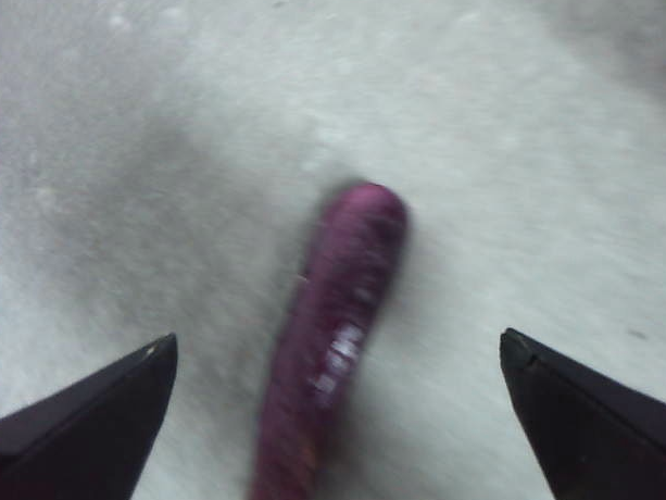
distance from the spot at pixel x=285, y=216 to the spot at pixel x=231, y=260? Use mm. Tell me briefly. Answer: The distance is about 35 millimetres.
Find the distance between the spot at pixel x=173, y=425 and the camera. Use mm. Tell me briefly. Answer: The depth is 243 millimetres.
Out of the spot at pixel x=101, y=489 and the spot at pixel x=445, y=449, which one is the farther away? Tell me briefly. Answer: Looks like the spot at pixel x=445, y=449.
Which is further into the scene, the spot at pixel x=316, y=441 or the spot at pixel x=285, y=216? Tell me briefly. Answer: The spot at pixel x=285, y=216 is the farther one.
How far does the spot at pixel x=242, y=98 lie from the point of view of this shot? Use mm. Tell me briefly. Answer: The spot at pixel x=242, y=98 sits about 271 millimetres away.
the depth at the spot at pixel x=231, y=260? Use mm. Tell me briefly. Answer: I'd say 255 millimetres.
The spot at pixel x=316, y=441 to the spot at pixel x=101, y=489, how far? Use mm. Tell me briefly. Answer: 126 millimetres or so.
